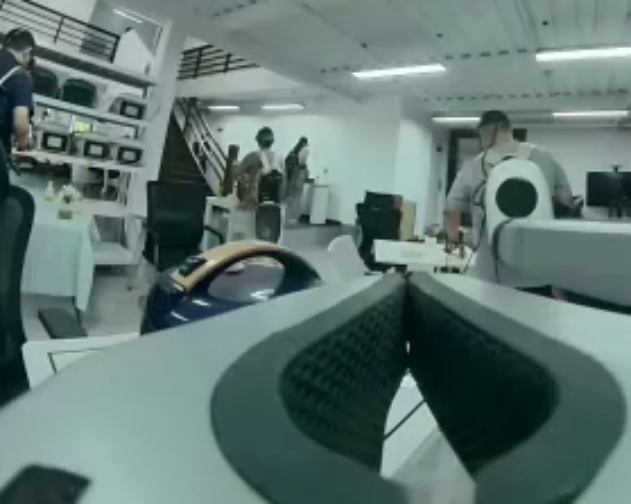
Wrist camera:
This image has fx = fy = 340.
* **point [145, 1] z distance from camera:** 2.76m.
* **point [132, 23] or point [157, 87] farther away:** Point [132, 23].
* **additional distance point [245, 132] beyond point [523, 71]:** 2.63m.
* **camera-to-point [629, 48] distance:** 1.66m.
* **true distance point [245, 132] to point [523, 71]:** 4.65m.
* **estimated depth of point [306, 125]:** 5.22m.
